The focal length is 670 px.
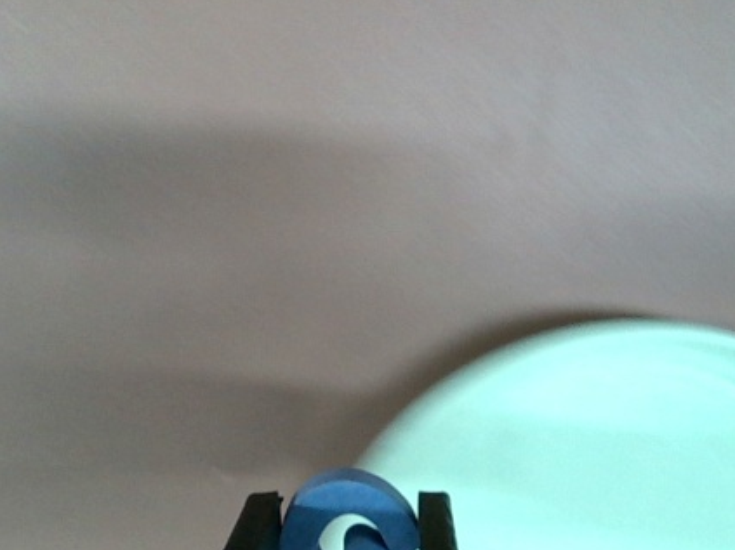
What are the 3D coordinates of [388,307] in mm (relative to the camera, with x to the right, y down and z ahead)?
(7, 11, 215)

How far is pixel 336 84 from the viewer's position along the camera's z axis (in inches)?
8.05

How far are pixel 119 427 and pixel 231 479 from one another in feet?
0.14

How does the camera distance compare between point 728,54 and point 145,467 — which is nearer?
point 728,54

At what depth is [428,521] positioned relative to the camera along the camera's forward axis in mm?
139

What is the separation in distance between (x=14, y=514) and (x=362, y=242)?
0.496 feet

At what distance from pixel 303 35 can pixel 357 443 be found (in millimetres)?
131

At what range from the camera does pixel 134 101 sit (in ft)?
0.68

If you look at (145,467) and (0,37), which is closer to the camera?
(0,37)

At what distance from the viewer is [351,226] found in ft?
0.69

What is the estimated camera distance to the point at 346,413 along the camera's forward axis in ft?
0.73

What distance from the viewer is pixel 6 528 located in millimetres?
231

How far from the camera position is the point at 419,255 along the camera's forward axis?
0.697 ft

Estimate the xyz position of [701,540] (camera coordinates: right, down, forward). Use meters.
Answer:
(0.115, 0.092, 0.225)

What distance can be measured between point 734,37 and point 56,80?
206 millimetres

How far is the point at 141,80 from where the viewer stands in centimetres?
20.5

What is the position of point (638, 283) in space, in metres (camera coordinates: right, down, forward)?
(0.087, 0.003, 0.213)

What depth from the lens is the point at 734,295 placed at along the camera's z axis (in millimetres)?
213

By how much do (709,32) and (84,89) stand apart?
0.624 ft

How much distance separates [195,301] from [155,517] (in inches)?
3.06
